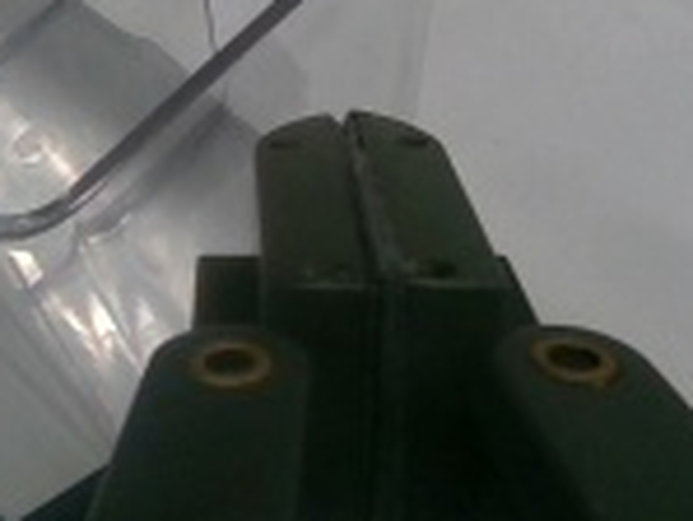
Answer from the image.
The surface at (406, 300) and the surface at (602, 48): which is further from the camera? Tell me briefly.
Farther: the surface at (602, 48)
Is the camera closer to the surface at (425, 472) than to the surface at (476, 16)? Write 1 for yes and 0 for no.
1
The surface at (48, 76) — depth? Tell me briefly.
0.187 metres from the camera.
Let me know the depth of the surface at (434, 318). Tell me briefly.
Estimated at 0.080 metres.
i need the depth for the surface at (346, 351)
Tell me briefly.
Approximately 0.081 metres.
